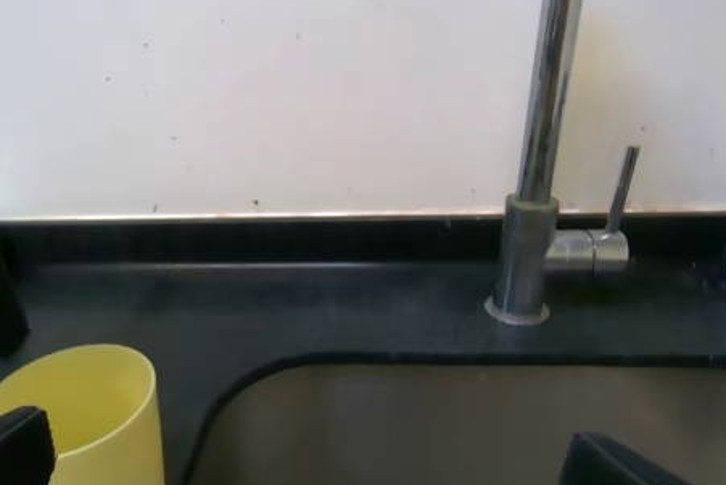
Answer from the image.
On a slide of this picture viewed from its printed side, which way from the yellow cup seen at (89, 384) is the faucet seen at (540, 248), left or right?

right

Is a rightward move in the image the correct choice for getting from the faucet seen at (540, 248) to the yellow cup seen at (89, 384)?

no

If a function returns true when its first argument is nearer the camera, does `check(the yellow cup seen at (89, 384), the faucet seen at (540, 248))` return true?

yes

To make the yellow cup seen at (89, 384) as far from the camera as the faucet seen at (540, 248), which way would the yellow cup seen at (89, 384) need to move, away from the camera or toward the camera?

away from the camera

